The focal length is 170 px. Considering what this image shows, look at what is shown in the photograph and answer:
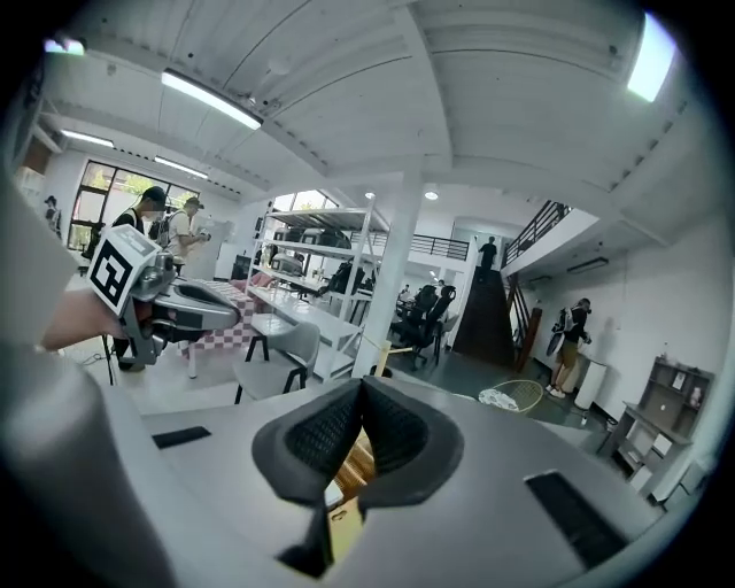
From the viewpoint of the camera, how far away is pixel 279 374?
1.08 metres

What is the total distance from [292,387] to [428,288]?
282.3 cm

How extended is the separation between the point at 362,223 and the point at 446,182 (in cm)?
118.9

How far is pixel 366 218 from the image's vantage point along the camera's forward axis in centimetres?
157.7

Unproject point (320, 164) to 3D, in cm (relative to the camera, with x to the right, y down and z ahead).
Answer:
(-67.3, -200.2, 243.4)

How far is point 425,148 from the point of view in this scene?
5.541ft

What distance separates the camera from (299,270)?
2415mm

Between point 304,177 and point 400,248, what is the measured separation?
2576 millimetres

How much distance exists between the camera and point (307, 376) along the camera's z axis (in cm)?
98.7

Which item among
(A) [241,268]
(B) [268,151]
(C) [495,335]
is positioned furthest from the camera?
(A) [241,268]

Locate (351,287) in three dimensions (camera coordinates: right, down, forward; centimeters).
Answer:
(-10.0, -1.0, 159.8)

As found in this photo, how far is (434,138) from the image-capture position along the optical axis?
1488 millimetres

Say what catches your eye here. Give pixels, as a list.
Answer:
- box [351, 469]

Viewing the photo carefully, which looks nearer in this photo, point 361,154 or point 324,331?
point 324,331

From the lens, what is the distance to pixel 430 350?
2.85 meters

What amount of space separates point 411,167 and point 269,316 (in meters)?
3.34

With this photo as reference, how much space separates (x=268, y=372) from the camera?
1.06 metres

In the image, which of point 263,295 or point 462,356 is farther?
point 462,356
